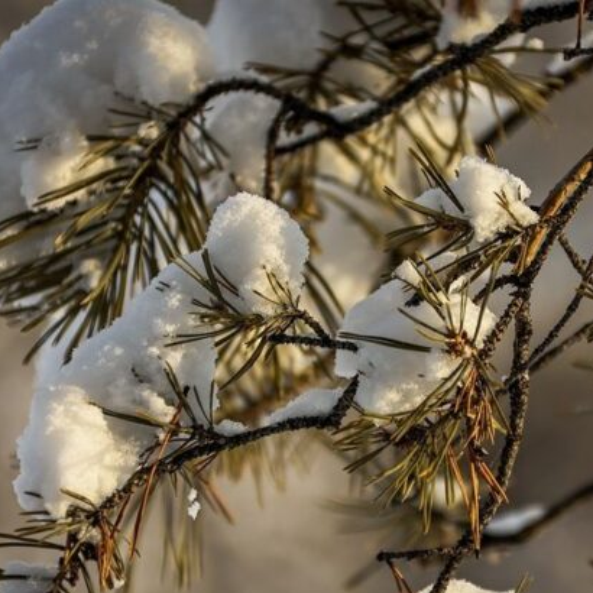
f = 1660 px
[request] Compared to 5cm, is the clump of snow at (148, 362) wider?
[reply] Yep
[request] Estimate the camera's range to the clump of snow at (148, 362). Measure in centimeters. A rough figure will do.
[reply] Roughly 80cm.
